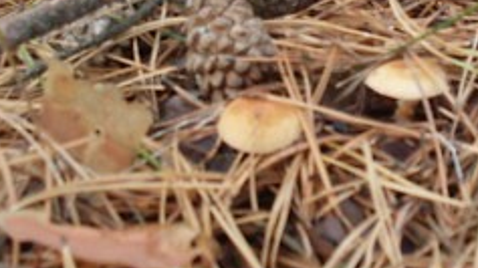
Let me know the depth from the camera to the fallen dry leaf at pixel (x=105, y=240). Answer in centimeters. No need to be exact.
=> 36
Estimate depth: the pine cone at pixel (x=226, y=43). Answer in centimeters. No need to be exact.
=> 41
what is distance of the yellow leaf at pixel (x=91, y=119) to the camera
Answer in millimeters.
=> 390
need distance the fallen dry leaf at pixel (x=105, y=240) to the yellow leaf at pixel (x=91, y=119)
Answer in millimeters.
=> 52
